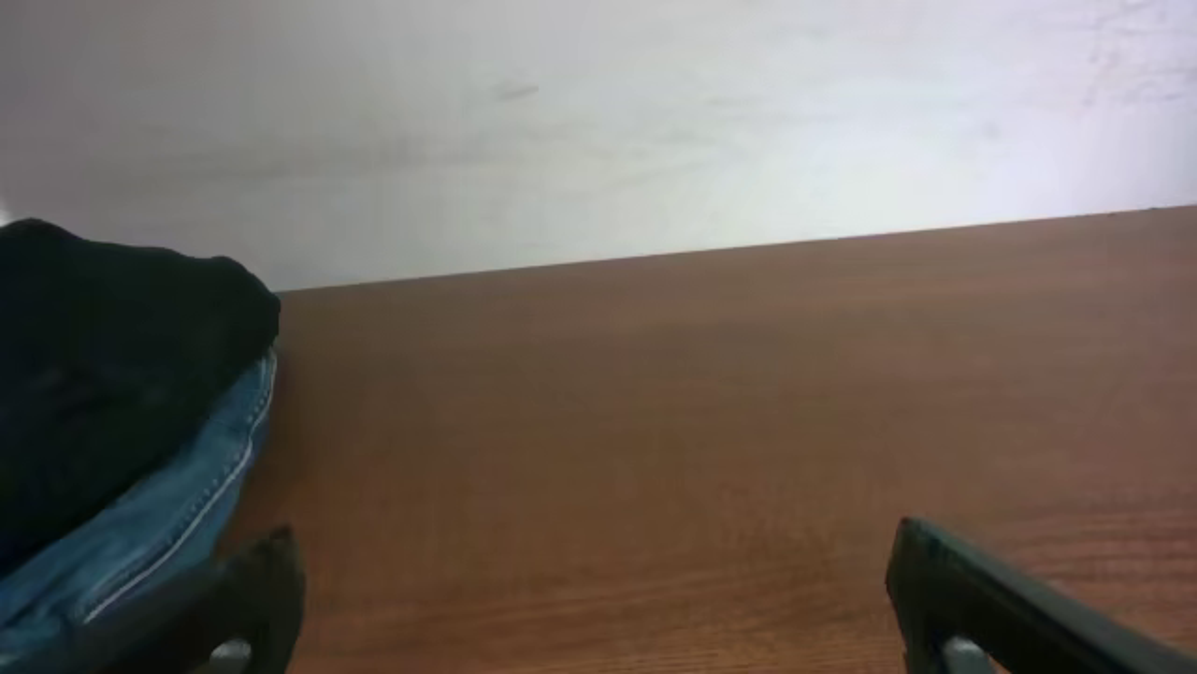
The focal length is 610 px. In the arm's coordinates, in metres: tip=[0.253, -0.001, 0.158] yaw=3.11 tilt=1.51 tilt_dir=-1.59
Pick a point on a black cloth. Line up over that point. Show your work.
Black cloth: pixel (139, 326)
Where the gripper would land: below the picture
Error right in the picture ≈ -0.259 m
Error up in the picture ≈ 0.221 m
Picture right, in the arm's axes = (cos(yaw), sin(yaw)) = (cos(3.11), sin(3.11)) = (-1.000, 0.032)
Picture up, in the arm's axes = (-sin(yaw), cos(yaw)) = (-0.032, -1.000)
Move = error right × picture right + error up × picture up = -0.259 × (-1.000, 0.032) + 0.221 × (-0.032, -1.000) = (0.252, -0.229) m
New position = tip + move = (0.253, -0.001) + (0.252, -0.229) = (0.505, -0.230) m
Distance to move = √(0.252² + (-0.229)²) = 0.341 m
Lined up before moving (within 0.02 m)? 0.341 ≥ 0.02, so no
